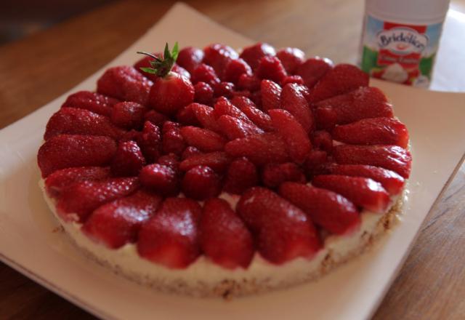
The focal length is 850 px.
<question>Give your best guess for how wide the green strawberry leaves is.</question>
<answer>Around 2.7 cm, I'd say.</answer>
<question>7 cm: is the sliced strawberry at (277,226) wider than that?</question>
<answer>No</answer>
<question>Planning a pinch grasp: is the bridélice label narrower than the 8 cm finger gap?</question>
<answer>Yes</answer>
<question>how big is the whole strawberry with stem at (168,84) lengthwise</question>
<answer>Looks like 4.6 cm.</answer>
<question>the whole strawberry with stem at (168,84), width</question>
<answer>2.6 cm</answer>
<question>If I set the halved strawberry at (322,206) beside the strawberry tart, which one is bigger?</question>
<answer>I think the strawberry tart.</answer>
